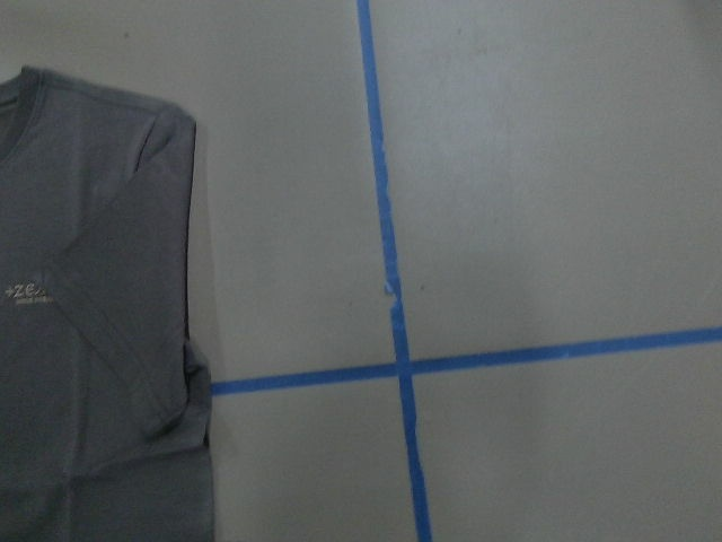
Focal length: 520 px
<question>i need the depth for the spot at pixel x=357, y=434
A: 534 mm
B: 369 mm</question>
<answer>B: 369 mm</answer>
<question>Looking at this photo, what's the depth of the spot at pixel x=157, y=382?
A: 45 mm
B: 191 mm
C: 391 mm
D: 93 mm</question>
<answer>C: 391 mm</answer>
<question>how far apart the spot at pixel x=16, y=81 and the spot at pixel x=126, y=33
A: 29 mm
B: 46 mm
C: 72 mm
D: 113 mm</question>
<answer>D: 113 mm</answer>
